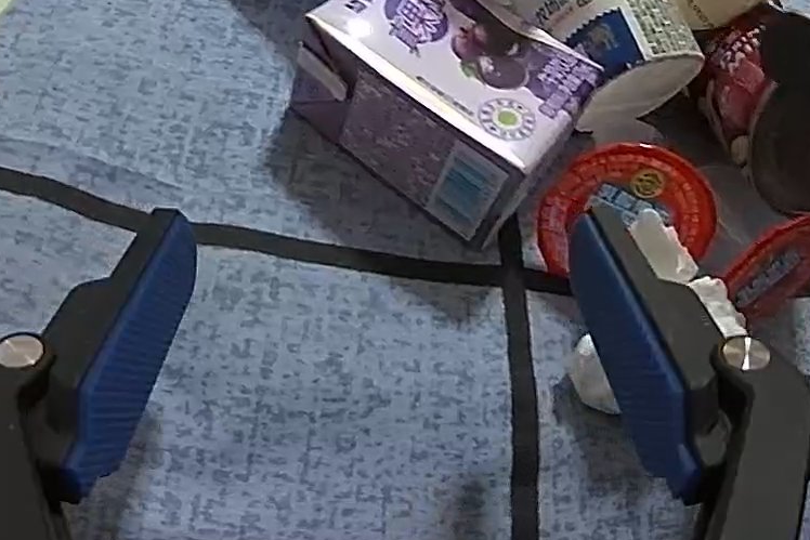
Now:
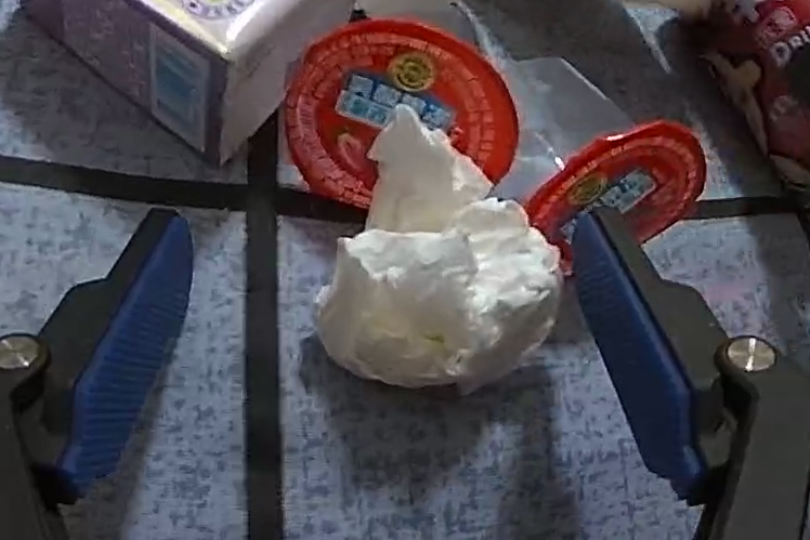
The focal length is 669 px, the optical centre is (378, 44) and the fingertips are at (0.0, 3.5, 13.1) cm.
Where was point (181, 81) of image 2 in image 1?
[473, 187]
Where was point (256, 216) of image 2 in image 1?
[510, 291]
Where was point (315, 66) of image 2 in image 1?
[575, 176]
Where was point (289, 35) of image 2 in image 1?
[552, 151]
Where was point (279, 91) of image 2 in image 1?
[527, 191]
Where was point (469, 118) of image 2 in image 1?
[682, 218]
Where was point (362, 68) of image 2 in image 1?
[612, 179]
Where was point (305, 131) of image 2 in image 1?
[556, 224]
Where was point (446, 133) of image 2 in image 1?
[673, 230]
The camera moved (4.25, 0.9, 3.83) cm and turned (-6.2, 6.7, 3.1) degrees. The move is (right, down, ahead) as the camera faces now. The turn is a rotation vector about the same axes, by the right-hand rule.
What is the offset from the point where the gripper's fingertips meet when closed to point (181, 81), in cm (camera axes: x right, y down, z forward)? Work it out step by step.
Same point in image 1: (473, 187)
Lens distortion: small
Without the rotation = (473, 187) rotated by (6.2, -6.7, -3.1) degrees = (399, 109)
Shift in x = 399 - 181 = 218 px
Pixels from centre = 399 - 378 = 21 px
Depth = (focal length * move right - pixels from centre * move ahead) / shift = (669 * 4.25 - 21 * 3.83) / 218 = (2843.25 - 80.43) / 218 = 2762.82 / 218 = 12.7 cm
Right of the camera: about -3.9 cm
Down from the camera: about 0.7 cm
From the fingertips = (right, down, depth) - fingertips = (-3.9, 0.7, 12.7) - (0.0, 3.5, 13.1) = (-3.9, -2.8, -0.4) cm
If I closed now, would that point be between the fingertips? no
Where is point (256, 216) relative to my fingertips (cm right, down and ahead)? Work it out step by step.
Same point in image 1: (510, 291)
Lens distortion: too large to triangulate
Estimated depth: about 13.2 cm
Right of the camera = (x - centre x) * depth / focal length = (256 - 378) * 13.2 / 669 = -2.4 cm
Down from the camera = (y - centre y) * depth / focal length = (216 - 44) * 13.2 / 669 = 3.4 cm
From the fingertips = (right, down, depth) - fingertips = (-2.4, 3.4, 13.2) - (0.0, 3.5, 13.1) = (-2.4, -0.1, 0.1) cm
If I closed now, would that point be between the fingertips? maybe
